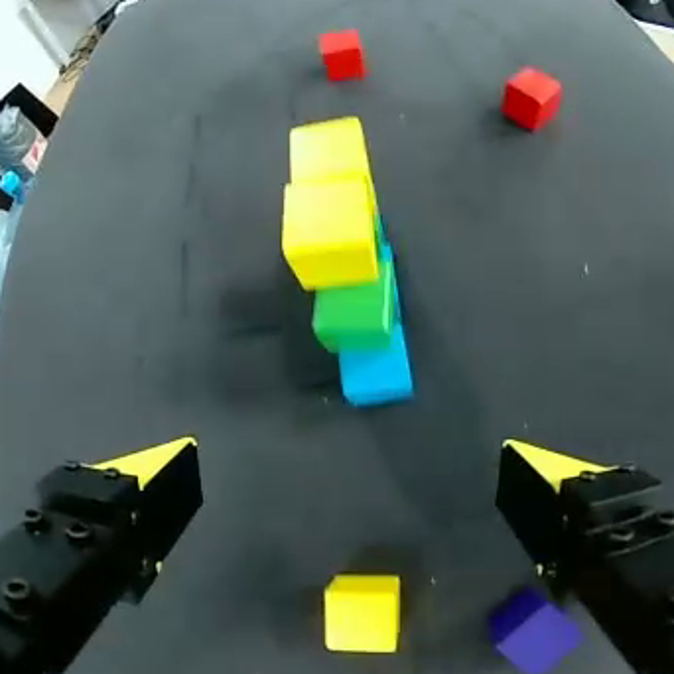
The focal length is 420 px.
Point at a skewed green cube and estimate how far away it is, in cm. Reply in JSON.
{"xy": [355, 316], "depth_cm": 16.0}
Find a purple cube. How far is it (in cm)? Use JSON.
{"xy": [527, 621], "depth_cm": 12.3}
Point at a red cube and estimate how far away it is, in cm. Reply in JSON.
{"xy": [531, 97], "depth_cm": 23.3}
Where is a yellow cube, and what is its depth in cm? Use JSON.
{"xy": [359, 602], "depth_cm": 14.0}
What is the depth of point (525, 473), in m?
0.09
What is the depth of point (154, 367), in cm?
23.1
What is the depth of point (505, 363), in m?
0.20
